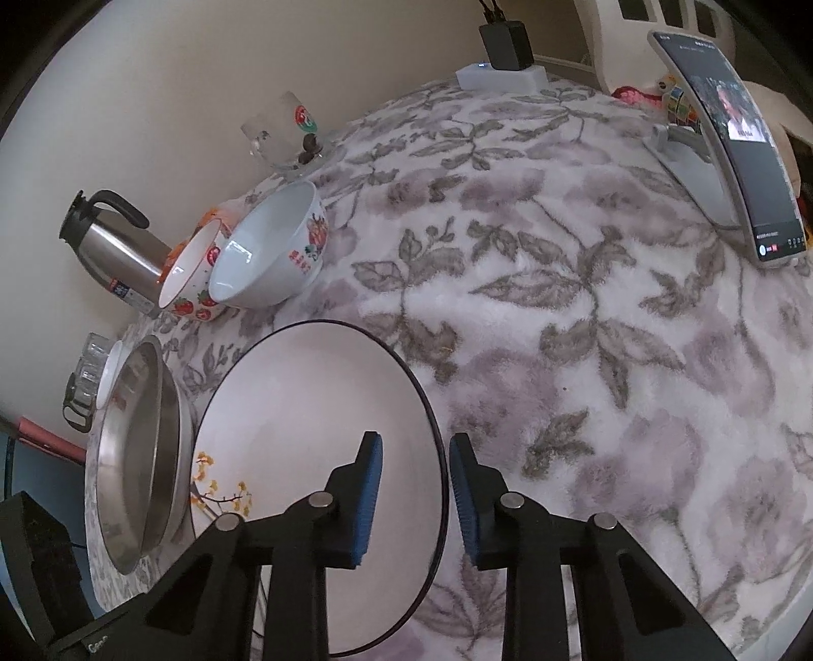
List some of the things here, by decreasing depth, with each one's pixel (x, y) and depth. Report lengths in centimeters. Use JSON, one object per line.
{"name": "clear glass mug", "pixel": [285, 137], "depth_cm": 29.0}
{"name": "white floral bowl", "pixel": [275, 252], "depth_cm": 23.7}
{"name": "white floral bowl", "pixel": [185, 292], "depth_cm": 22.8}
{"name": "white plate", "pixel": [298, 407], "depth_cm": 18.2}

